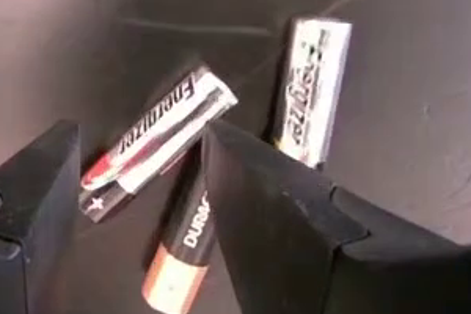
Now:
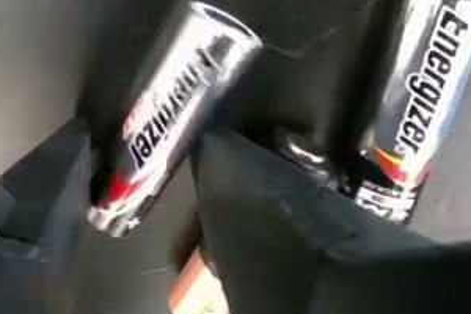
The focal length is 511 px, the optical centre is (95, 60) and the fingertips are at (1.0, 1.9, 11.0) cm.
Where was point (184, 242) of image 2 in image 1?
[154, 245]
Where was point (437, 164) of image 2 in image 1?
[327, 157]
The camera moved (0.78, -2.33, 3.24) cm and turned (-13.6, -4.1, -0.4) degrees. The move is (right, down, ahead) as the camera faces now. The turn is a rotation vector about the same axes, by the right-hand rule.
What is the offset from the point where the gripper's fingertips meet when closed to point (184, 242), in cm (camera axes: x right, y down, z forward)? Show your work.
Same point in image 1: (154, 245)
Lens distortion: small
Without the rotation = (154, 245) rotated by (13.6, 4.1, 0.4) degrees = (186, 118)
Disparity in y = 118 - 242 = -124 px
Pixels from centre = 118 - 60 = 58 px
Depth = (focal length * move down - pixels from centre * move ahead) / disparity = (511 * (-2.33) - 58 * 3.24) / (-124) = (-1190.63 - 187.92) / (-124) = -1378.55 / (-124) = 11.1 cm
Right of the camera = (x - centre x) * depth / focal length = (184 - 95) * 11.1 / 511 = 1.9 cm
Down from the camera = (y - centre y) * depth / focal length = (242 - 60) * 11.1 / 511 = 4.0 cm
Offset = (right, down, depth) - fingertips = (1.9, 4.0, 11.1) - (1.0, 1.9, 11.0) = (0.9, 2.1, 0.1) cm
Between the fingers? no
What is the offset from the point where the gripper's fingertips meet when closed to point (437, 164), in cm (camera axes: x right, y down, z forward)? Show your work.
Same point in image 1: (327, 157)
Lens distortion: small
Without the rotation = (327, 157) rotated by (13.6, 4.1, 0.4) degrees = (368, 38)
Disparity in y = 38 - 164 = -126 px
Pixels from centre = 38 - 60 = -22 px
Depth = (focal length * move down - pixels from centre * move ahead) / disparity = (511 * (-2.33) - (-22) * 3.24) / (-126) = (-1190.63 - (-71.28)) / (-126) = -1119.35 / (-126) = 8.9 cm
Right of the camera = (x - centre x) * depth / focal length = (437 - 95) * 8.9 / 511 = 6.0 cm
Down from the camera = (y - centre y) * depth / focal length = (164 - 60) * 8.9 / 511 = 1.8 cm
Offset = (right, down, depth) - fingertips = (6.0, 1.8, 8.9) - (1.0, 1.9, 11.0) = (5.0, -0.1, -2.1) cm
Between the fingers? no
